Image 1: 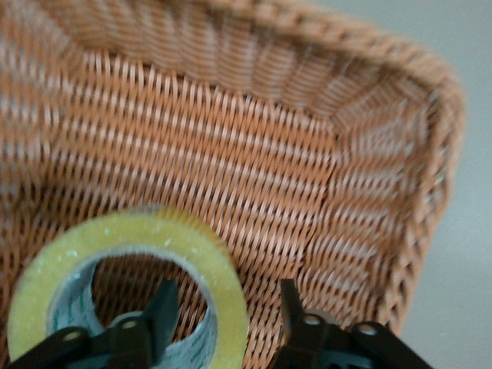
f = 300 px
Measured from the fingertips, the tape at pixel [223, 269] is 28 mm away.
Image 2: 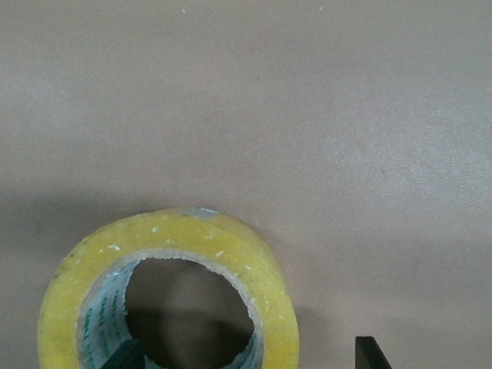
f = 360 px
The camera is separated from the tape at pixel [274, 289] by 145 mm.
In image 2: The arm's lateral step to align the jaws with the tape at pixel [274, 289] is 11 mm to the right.
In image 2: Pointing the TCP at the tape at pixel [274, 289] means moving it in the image up.
